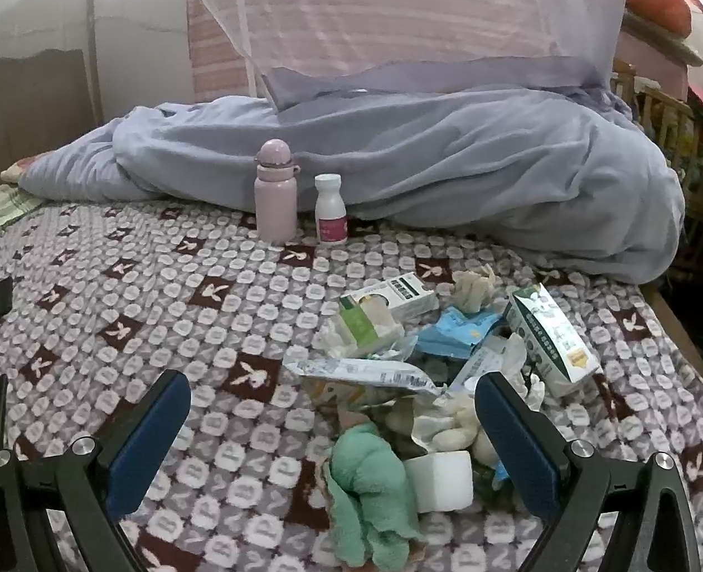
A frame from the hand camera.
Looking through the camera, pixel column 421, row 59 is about 50 cm away.
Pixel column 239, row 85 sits 128 cm from the camera.
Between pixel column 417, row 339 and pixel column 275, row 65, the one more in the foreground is pixel column 417, row 339.
